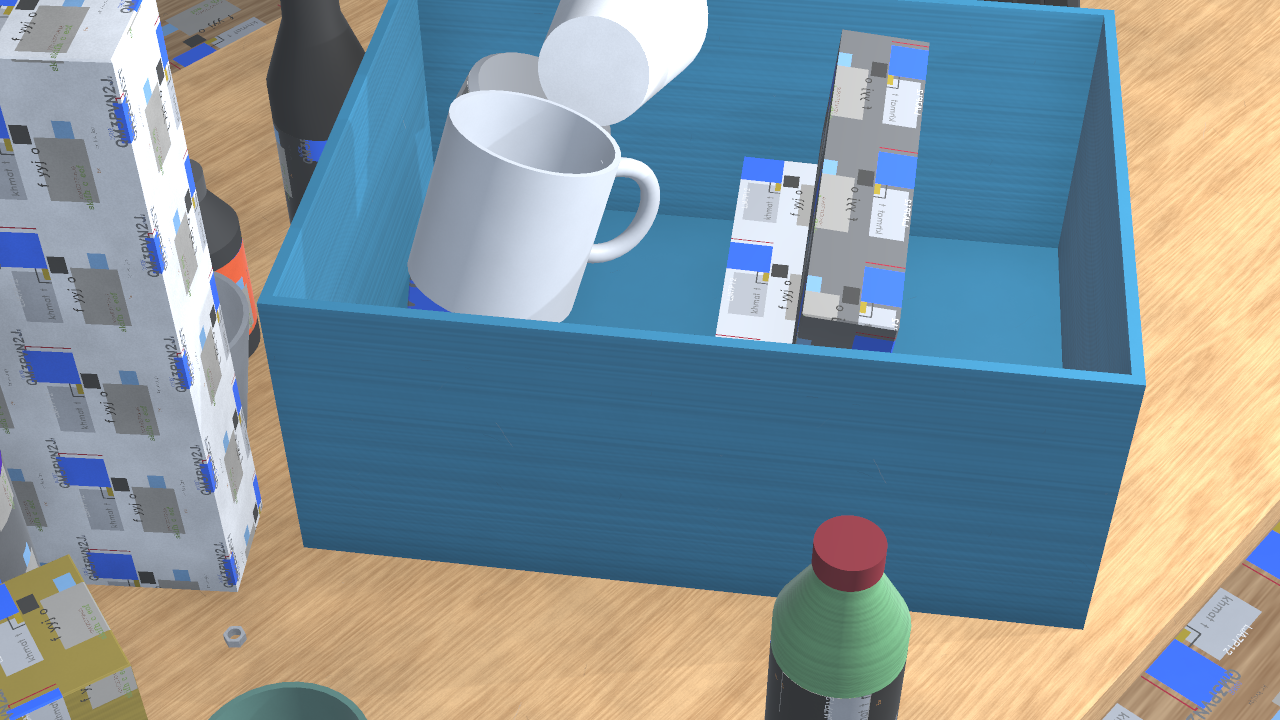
What's the distance to the nut @ <233, 632> from the camera position? No need to be exact.
Answer:
36 in, roughly.
Tell me the distance from the camera to the spot at <527, 11>. No need to be exact.
Answer:
I'd say 42 in.
What distance separates the box @ <863, 195> from the camera? No need to be exact.
Answer:
Roughly 35 in from the viewpoint.
What distance is the mug @ <518, 212> from the camera at? No need to be exact.
Answer:
The camera is 34 in from the mug @ <518, 212>.
Check if the spot at <147, 99> is closer to camera than the cup @ <618, 53>.
Answer:
Yes.
What's the as-the-crow-flies distance from the nut @ <233, 632> to the cup @ <618, 53>? No need to be exact.
Answer:
I'd say 14 in.
what is distance of the spot at <525, 246> to the camera
No need to be exact.
Answer:
The spot at <525, 246> sits about 35 in away.
From this vantage point, how far off is the spot at <1014, 105>? No need to be exact.
Answer:
Estimated at 42 in.
